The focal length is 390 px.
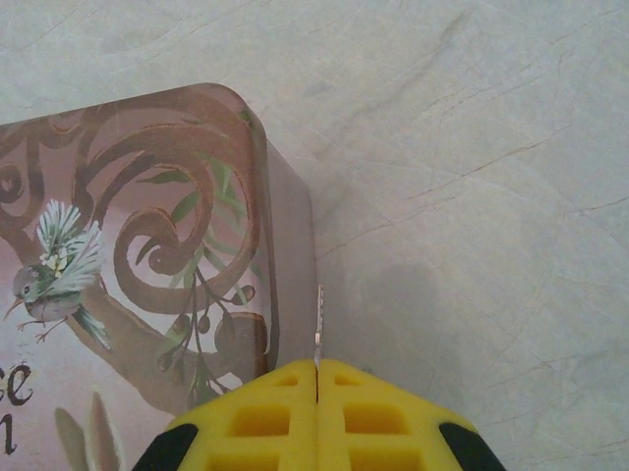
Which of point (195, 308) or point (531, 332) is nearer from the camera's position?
point (195, 308)

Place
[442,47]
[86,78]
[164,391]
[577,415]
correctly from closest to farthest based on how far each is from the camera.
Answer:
[164,391]
[577,415]
[442,47]
[86,78]

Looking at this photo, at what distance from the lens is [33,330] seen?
11.1 cm

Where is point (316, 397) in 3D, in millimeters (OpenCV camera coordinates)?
(1, 31, 73)

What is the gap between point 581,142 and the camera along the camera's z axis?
15.9 centimetres

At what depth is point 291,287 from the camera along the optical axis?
0.410 feet

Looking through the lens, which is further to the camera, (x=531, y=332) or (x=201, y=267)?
(x=531, y=332)

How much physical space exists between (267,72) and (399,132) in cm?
7.4

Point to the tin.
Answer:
(147,226)

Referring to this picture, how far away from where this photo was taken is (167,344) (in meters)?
0.10

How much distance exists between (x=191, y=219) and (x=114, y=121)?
0.137 ft

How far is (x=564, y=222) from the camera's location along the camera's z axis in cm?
15.6

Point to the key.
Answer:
(318, 324)

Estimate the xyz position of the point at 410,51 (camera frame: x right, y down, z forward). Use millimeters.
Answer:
(47, -87, 180)

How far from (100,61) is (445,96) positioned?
0.19 m

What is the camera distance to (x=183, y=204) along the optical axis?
10.5cm

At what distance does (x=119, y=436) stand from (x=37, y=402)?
0.091ft

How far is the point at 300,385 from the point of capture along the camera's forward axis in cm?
7.8

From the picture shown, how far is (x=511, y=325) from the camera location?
0.16 metres
